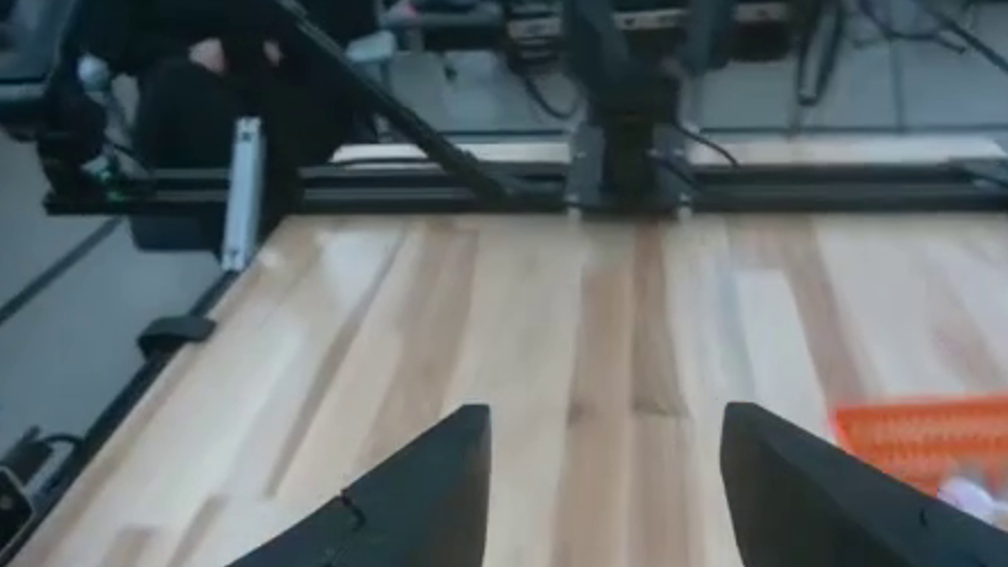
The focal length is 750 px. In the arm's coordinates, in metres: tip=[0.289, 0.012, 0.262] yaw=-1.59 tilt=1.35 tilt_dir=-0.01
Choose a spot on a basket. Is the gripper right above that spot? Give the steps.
Basket: pixel (924, 440)
Spot straight below the gripper: below the image
Gap right in the image ≈ 0.206 m
Gap up in the image ≈ 0.229 m
Image right, in the arm's axes = (cos(yaw), sin(yaw)) = (cos(-1.59), sin(-1.59)) = (-0.019, -1.000)
Image up, in the arm's axes = (-sin(yaw), cos(yaw)) = (1.000, -0.019)
Move = gap right · image right + gap up · image up = 0.206 · (-0.019, -1.000) + 0.229 · (1.000, -0.019) = (0.225, -0.210) m
Target = tip + move = (0.289, 0.012) + (0.225, -0.210) = (0.514, -0.198) m
Distance to move = √(0.225² + (-0.210)²) = 0.308 m
Lined up (within 0.02 m)? 0.308 ≥ 0.02, so no
